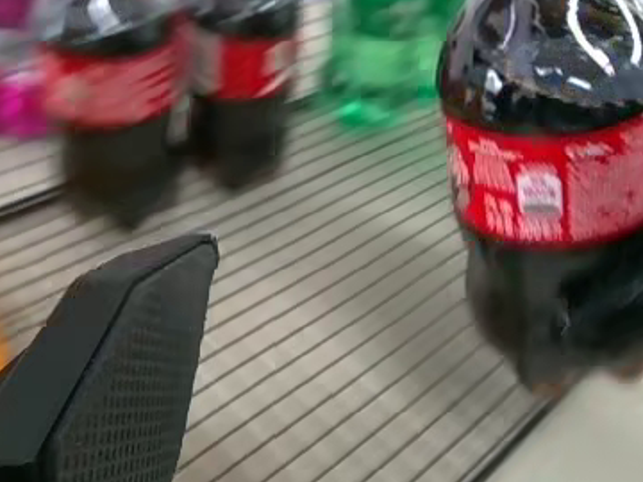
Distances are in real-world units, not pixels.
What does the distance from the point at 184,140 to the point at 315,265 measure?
0.096m

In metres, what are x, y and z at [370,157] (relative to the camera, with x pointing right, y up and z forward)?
(0.031, 0.051, 0.434)

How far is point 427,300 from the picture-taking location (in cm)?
34.4

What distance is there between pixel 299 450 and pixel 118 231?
0.150 m

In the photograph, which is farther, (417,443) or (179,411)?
(417,443)

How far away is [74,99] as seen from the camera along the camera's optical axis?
30.7 centimetres

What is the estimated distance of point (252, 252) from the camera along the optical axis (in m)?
0.363

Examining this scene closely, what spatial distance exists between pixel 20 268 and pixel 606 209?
271 mm

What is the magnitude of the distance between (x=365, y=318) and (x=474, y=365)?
2.14 inches

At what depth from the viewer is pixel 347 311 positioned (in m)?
0.337

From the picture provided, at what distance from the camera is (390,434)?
28.8 centimetres

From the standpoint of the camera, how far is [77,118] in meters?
0.313

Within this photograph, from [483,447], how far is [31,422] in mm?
247

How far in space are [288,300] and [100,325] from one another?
267 mm

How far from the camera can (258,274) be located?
1.155 ft

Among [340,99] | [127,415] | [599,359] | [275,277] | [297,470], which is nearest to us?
[127,415]

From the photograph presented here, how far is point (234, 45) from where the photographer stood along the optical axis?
1.084ft

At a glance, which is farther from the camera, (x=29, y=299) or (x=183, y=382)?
(x=29, y=299)

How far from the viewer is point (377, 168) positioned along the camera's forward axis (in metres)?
0.426

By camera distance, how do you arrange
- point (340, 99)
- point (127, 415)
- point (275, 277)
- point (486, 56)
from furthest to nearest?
point (340, 99)
point (275, 277)
point (486, 56)
point (127, 415)

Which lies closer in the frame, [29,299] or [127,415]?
[127,415]

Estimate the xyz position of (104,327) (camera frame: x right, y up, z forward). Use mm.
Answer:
(-21, -9, 73)

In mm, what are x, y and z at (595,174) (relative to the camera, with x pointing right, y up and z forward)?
(72, 17, 178)
